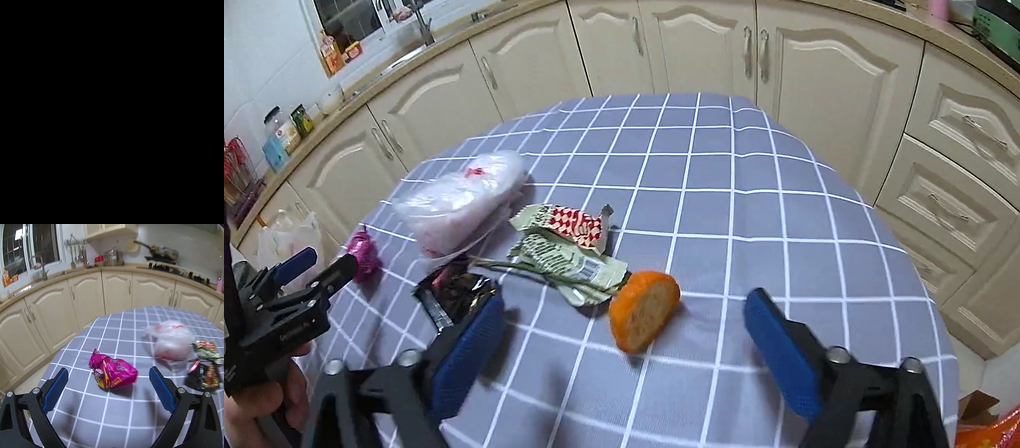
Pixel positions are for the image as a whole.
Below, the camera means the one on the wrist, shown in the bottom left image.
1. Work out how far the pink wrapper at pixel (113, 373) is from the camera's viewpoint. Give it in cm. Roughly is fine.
Around 12 centimetres
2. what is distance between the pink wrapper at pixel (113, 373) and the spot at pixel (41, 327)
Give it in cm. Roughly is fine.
Around 94 centimetres
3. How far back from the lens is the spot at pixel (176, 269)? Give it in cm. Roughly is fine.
Around 65 centimetres
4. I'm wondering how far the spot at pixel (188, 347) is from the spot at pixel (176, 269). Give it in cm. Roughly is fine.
Around 91 centimetres
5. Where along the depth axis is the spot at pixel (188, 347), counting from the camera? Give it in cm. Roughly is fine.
Around 13 centimetres
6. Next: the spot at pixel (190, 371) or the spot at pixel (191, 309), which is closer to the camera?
The spot at pixel (190, 371)
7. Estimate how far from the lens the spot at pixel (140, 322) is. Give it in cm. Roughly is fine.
Around 26 centimetres
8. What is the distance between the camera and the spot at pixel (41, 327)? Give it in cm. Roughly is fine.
Around 80 centimetres
